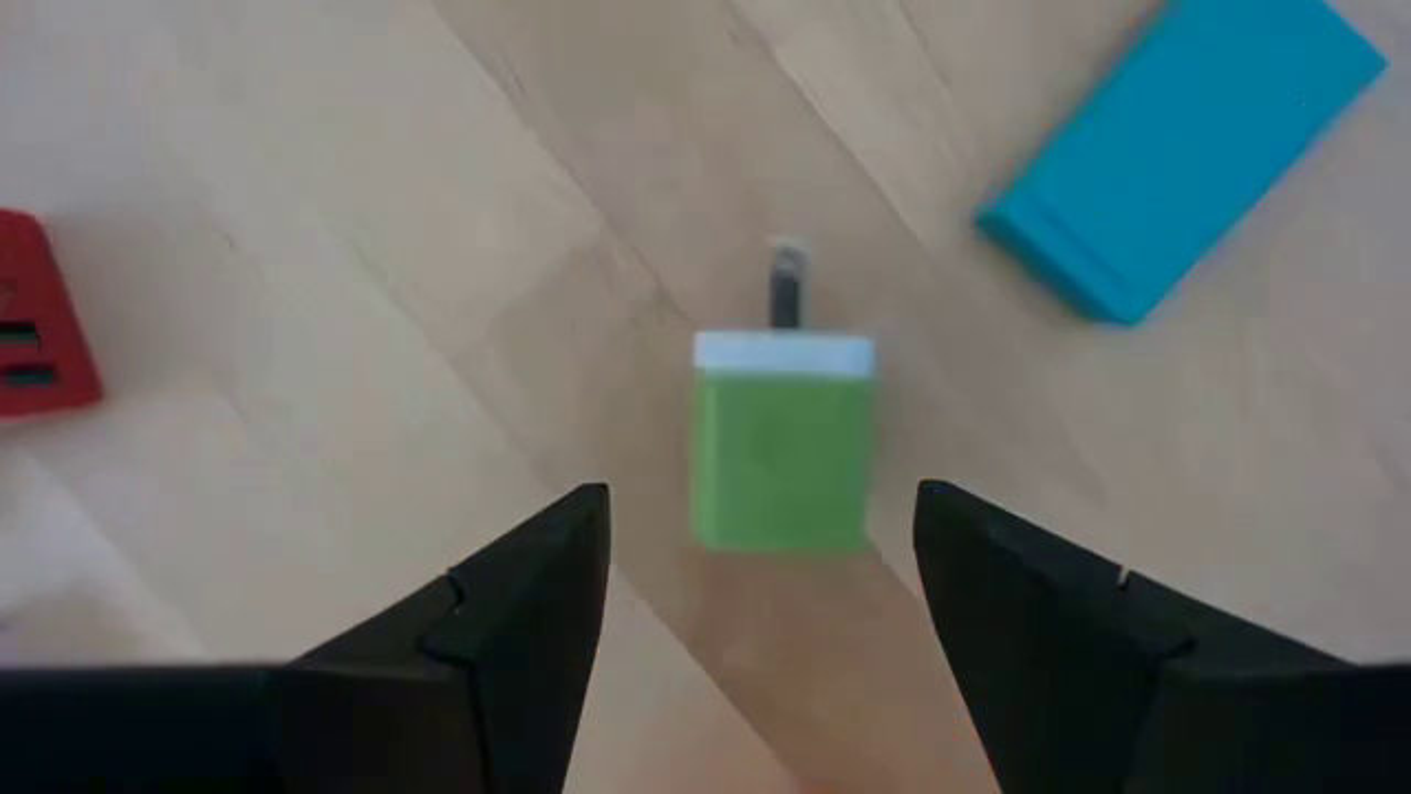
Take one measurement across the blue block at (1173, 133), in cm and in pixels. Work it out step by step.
Real size ≈ 3.4 cm
Edges: (1112, 74), (1248, 206)
Size in pixels = √((1248 − 1112)² + (206 − 74)²) = 190 px
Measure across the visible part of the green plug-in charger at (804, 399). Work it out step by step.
Real size ≈ 3.0 cm
Edges: (696, 397), (872, 401)
Size in pixels = √((872 − 696)² + (401 − 397)²) = 176 px
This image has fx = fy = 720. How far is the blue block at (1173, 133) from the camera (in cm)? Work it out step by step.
Distance = focal length × real size / size in pixels = 720 × 3.4 / 190 = 12.9 cm
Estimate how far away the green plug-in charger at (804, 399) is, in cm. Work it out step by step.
Distance = focal length × real size / size in pixels = 720 × 3.0 / 176 = 12.3 cm
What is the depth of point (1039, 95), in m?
0.141
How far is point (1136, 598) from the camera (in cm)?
6.8
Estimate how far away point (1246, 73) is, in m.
0.123
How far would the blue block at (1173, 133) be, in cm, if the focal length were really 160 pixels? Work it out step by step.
Distance = focal length × real size / size in pixels = 160 × 3.4 / 190 = 2.9 cm
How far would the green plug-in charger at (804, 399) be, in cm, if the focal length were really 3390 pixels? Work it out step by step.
Distance = focal length × real size / size in pixels = 3390 × 3.0 / 176 = 57.8 cm
